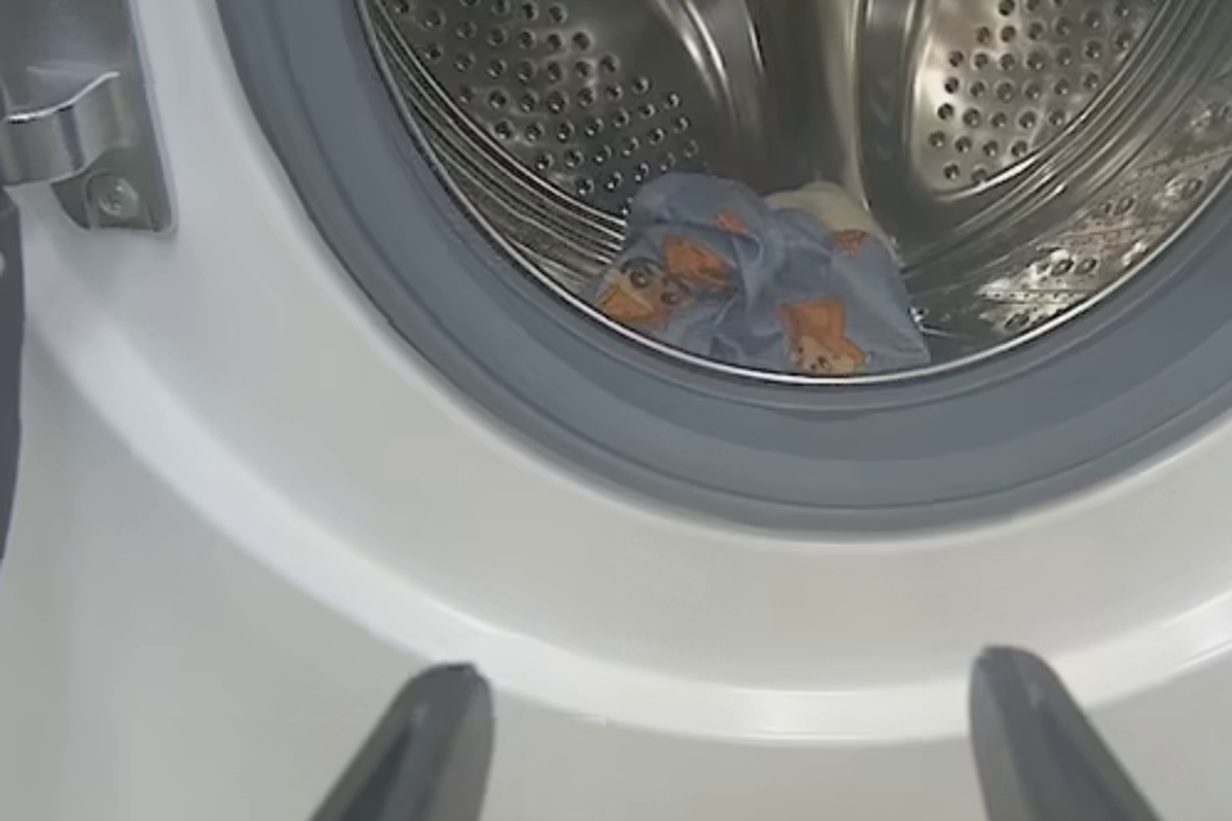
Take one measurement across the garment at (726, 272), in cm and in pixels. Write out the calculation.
True size ≈ 12.8 cm
Edge pixels: (612, 263), (903, 286)
Size in the image = sqrt((903 - 612)^2 + (286 - 263)^2) = 292 px
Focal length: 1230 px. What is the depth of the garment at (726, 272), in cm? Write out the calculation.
Depth = focal length * true size / size in the image = 1230 * 12.8 / 292 = 53.9 cm
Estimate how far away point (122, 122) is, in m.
0.316
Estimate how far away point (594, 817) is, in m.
0.438
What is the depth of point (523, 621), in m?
0.407
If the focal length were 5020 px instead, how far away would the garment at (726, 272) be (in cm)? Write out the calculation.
Depth = focal length * true size / size in the image = 5020 * 12.8 / 292 = 220.1 cm
